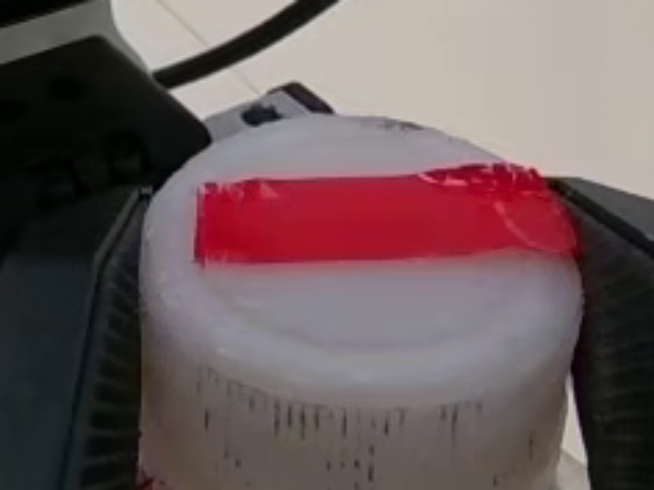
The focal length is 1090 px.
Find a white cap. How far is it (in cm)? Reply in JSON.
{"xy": [350, 419], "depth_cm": 7.9}
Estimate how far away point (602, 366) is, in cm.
8.5
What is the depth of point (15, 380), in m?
0.07
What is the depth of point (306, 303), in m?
0.08
